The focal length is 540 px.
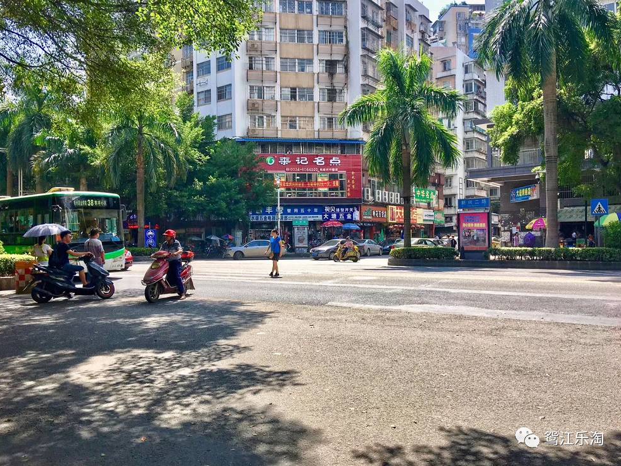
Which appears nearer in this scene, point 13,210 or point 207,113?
point 13,210

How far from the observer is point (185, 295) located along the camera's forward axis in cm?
1226

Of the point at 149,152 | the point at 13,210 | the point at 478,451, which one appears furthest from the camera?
the point at 149,152

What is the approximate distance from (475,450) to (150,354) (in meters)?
4.39

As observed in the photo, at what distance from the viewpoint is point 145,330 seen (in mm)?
8434

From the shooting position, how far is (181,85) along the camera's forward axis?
3151 centimetres

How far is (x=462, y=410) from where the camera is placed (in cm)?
458

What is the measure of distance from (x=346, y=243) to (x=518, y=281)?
16.5 metres

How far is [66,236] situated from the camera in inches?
485

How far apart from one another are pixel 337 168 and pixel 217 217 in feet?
44.3

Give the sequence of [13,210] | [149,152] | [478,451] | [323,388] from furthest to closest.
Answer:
1. [149,152]
2. [13,210]
3. [323,388]
4. [478,451]

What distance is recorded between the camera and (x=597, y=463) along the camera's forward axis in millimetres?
3598

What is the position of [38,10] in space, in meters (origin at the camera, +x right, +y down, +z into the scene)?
(-5.44, -4.45, 10.90)

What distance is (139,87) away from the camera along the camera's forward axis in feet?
46.0

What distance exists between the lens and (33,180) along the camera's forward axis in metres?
45.4

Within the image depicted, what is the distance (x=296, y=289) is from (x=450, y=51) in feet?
230

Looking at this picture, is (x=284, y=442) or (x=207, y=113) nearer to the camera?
(x=284, y=442)

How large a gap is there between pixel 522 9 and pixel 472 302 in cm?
1685

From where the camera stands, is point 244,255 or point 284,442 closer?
point 284,442

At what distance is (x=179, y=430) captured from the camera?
4.24m

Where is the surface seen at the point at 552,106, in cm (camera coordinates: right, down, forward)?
(968, -504, 2173)

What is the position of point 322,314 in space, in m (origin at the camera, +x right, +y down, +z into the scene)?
(0.21, 1.44, 9.57)

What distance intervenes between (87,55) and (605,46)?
19.1 meters
